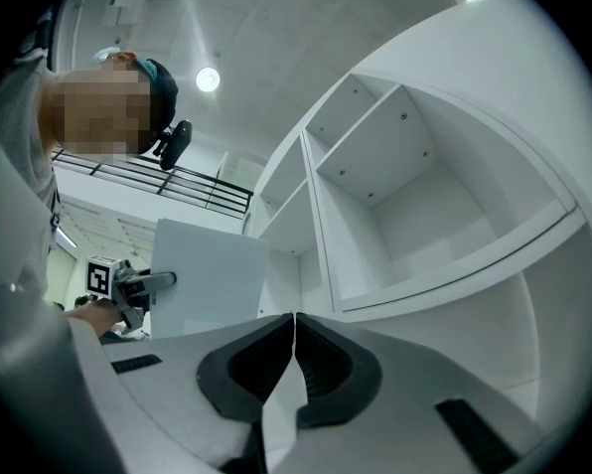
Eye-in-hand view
<question>depth of the spot at (248, 169)
Use millimetres. Just the number.</question>
<answer>3745</answer>
<question>Looking at this photo, what's the depth of the spot at (364, 218)? Use millimetres. Just the number.</question>
<answer>377</answer>
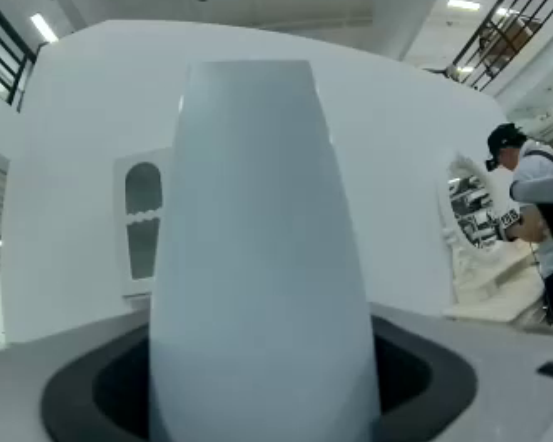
<question>depth of the spot at (32, 152)
Use millimetres. Just the number.</question>
<answer>1302</answer>
<question>Looking at this photo, what's the depth of the spot at (353, 371)? Use millimetres. Just the number.</question>
<answer>74</answer>
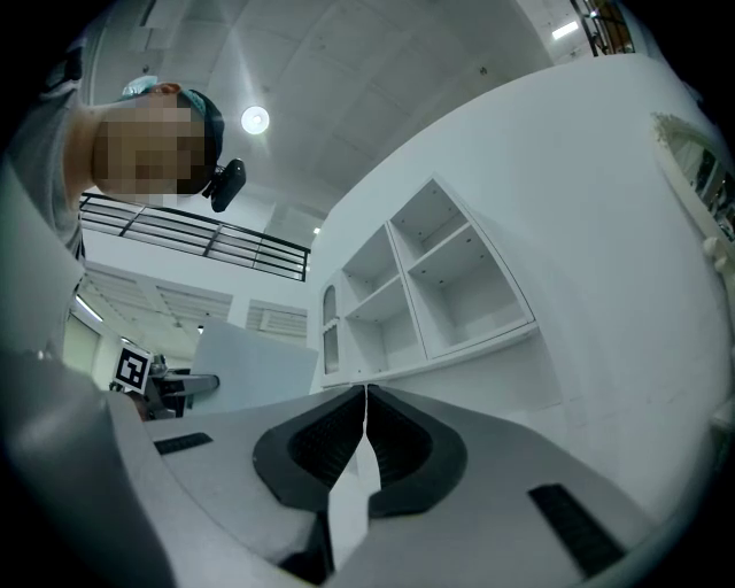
<question>depth of the spot at (476, 175)
Use millimetres. Just the number.</question>
<answer>700</answer>
<question>Looking at this photo, what's the depth of the spot at (442, 147)? Use millimetres. Just the number.</question>
<answer>930</answer>
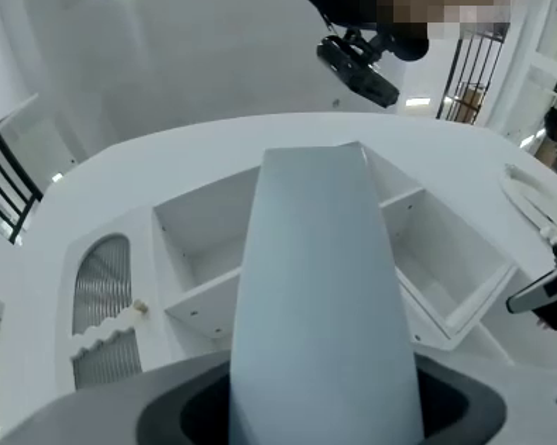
<question>depth of the spot at (316, 410)
Use millimetres. Just the number.</question>
<answer>56</answer>
<question>Looking at this photo, what's the depth of the spot at (385, 387)? Use millimetres. Just the number.</question>
<answer>55</answer>
